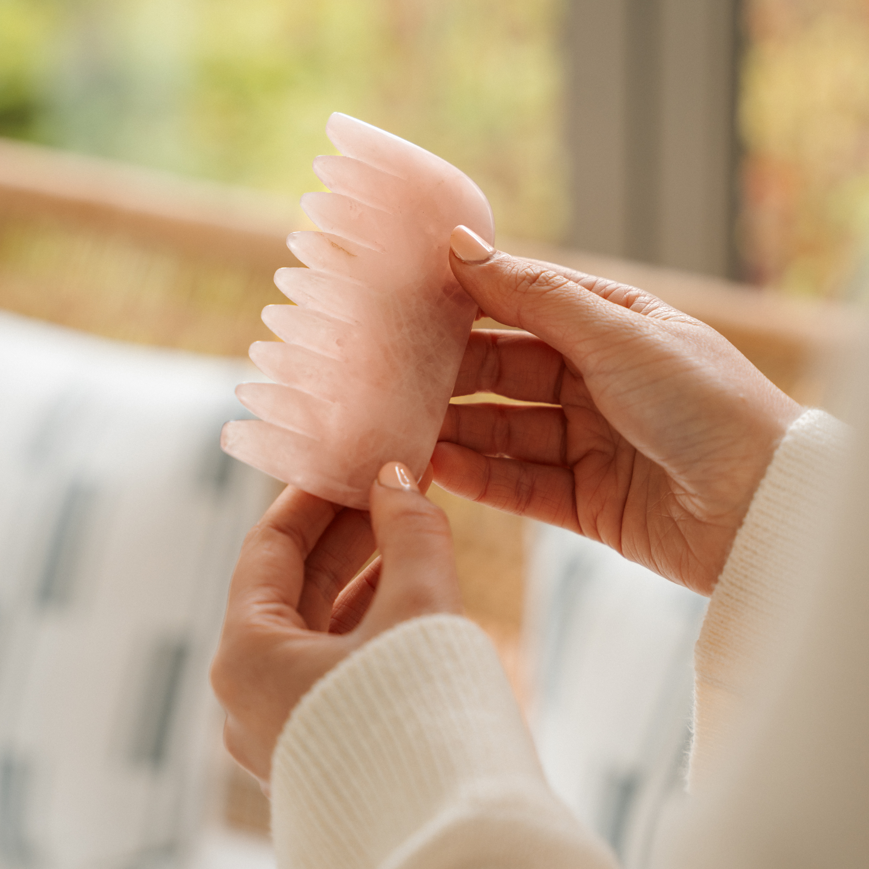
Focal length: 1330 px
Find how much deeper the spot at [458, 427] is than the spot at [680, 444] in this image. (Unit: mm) 50 millimeters.
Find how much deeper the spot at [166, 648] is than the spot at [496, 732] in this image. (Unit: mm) 168 millimeters.
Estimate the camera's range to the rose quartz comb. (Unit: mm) 332 millimeters.
